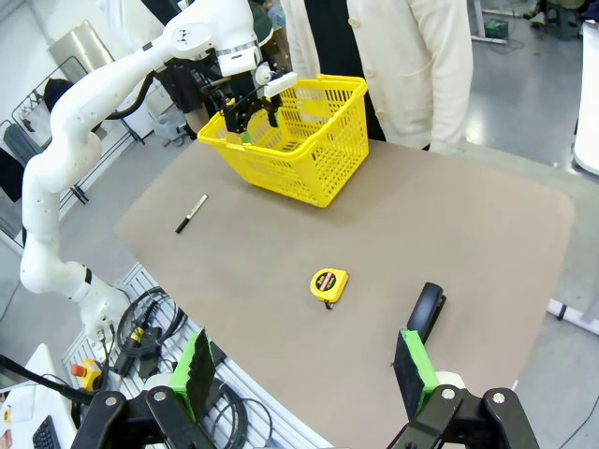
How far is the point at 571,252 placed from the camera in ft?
3.450

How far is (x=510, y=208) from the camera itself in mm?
520

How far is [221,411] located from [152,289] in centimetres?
41.6

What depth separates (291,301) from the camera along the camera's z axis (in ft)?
2.165

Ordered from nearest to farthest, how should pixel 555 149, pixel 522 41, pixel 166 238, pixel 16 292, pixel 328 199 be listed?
1. pixel 328 199
2. pixel 166 238
3. pixel 555 149
4. pixel 522 41
5. pixel 16 292

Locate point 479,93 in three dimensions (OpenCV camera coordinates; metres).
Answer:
(1.313, -1.003, 2.013)

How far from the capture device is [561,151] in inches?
56.74

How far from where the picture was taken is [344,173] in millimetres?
716

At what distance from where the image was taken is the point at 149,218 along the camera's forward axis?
113.1 centimetres

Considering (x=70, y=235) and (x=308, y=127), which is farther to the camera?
(x=70, y=235)

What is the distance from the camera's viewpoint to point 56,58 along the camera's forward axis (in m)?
2.854

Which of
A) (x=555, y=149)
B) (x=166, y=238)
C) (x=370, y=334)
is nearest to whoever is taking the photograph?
(x=370, y=334)

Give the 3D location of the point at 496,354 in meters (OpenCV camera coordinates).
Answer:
(0.293, 0.171, 0.411)

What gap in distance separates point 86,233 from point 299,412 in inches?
133.34

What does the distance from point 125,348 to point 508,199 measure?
86.6 cm

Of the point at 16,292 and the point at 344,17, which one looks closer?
the point at 344,17

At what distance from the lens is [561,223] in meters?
0.451

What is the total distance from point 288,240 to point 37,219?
1.867 feet

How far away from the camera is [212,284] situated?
80.0cm

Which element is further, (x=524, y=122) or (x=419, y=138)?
(x=524, y=122)

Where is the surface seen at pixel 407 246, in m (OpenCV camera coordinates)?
(0.209, 0.020, 0.599)

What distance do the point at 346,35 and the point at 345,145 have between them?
9.62 inches

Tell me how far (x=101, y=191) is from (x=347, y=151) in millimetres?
3775
